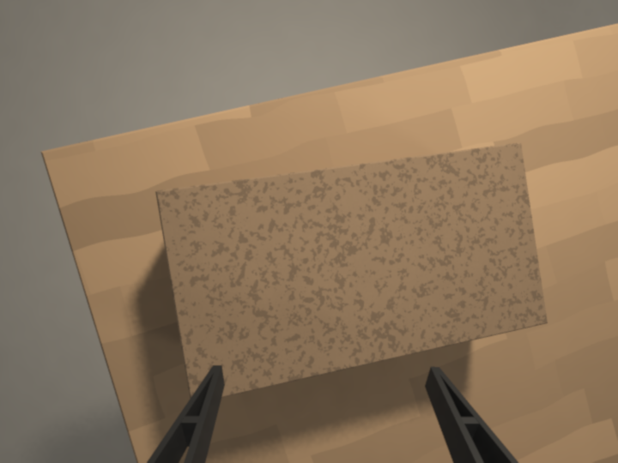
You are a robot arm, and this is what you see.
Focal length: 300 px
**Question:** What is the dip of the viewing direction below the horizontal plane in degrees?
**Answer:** 82 deg

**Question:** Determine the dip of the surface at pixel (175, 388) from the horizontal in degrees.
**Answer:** 0 deg

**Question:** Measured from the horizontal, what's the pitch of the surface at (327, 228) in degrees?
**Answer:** 0 deg

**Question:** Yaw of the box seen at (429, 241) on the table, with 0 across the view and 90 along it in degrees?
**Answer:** 9 deg

